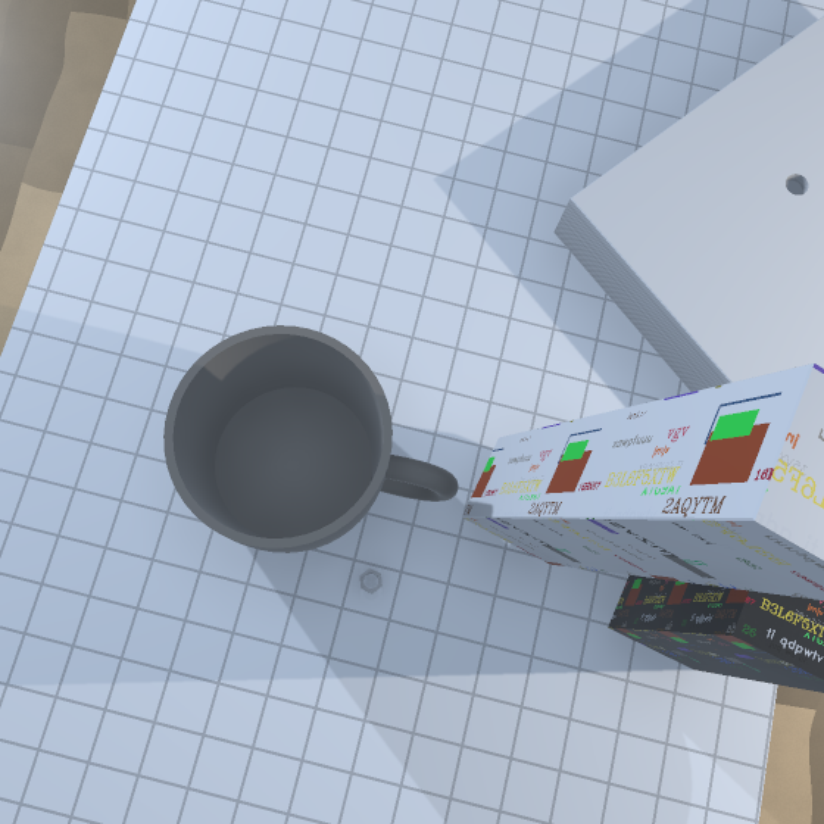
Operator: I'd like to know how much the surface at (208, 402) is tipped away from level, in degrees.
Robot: 87 degrees
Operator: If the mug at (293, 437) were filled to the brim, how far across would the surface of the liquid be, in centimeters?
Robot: 8.0cm
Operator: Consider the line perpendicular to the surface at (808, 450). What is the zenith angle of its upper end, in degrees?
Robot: 14 degrees
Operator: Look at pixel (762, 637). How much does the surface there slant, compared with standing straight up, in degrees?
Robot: 90 degrees
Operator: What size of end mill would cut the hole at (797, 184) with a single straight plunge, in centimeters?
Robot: 1.1cm
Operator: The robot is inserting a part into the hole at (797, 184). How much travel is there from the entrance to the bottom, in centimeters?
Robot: 0.6cm
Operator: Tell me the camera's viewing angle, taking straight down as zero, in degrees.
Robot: 14 degrees
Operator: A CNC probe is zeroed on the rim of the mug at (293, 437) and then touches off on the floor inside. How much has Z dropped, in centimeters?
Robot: 6.6cm
